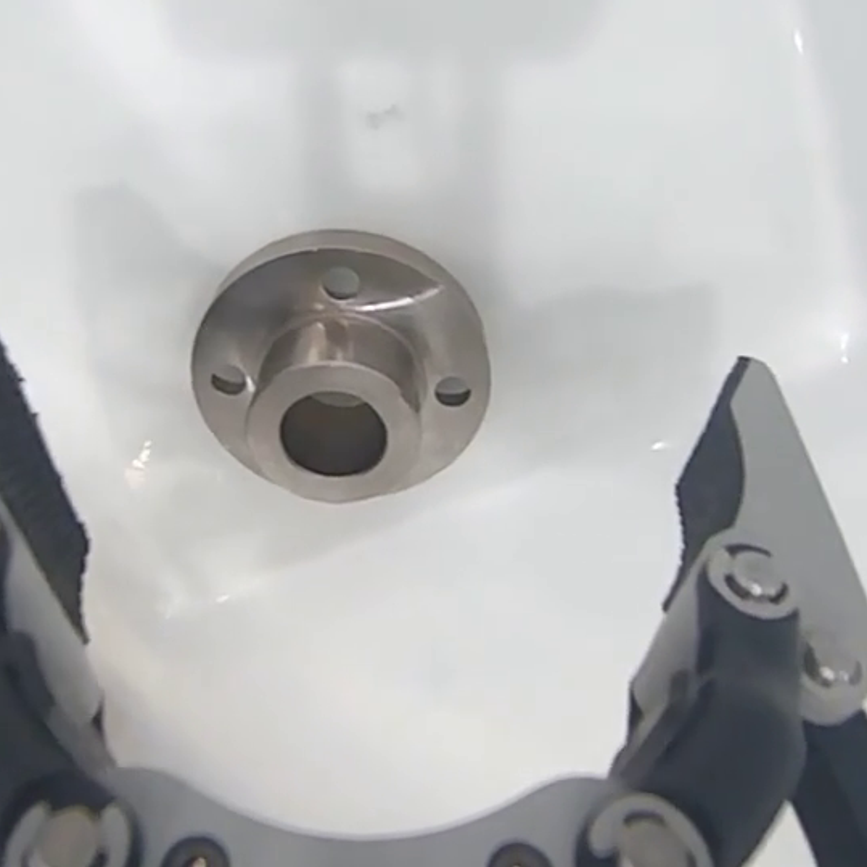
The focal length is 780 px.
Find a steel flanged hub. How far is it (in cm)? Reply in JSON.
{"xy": [343, 385], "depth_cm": 12.9}
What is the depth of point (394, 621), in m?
0.187
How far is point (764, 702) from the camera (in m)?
0.073
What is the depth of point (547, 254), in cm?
13.8
